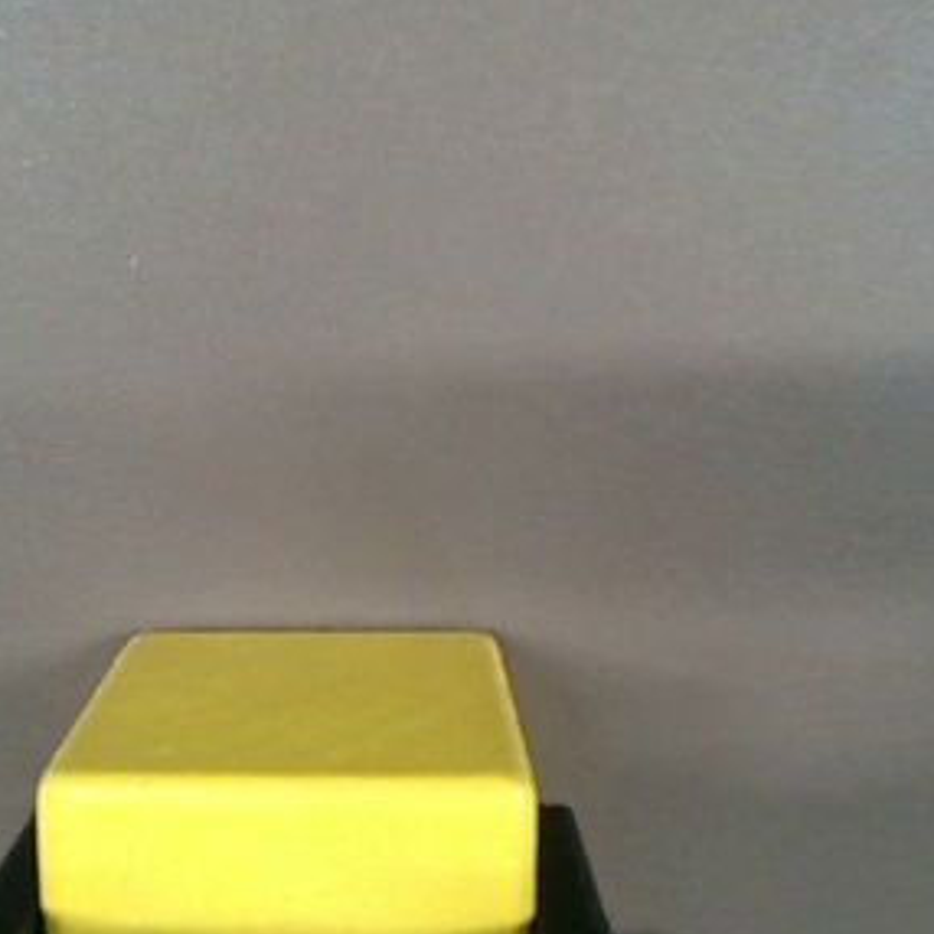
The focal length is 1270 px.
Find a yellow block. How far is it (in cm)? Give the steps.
Pixel: (282, 818)
Edge pixels: (47, 914), (530, 914)
Apparent size = 530 - 47 = 483 px
Physical size ~ 4.8 cm
Depth = focal length * physical size / apparent size = 1270 * 4.8 / 483 = 12.6 cm
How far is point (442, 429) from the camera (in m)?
0.17
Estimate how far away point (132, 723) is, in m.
0.14
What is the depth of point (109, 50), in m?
0.16
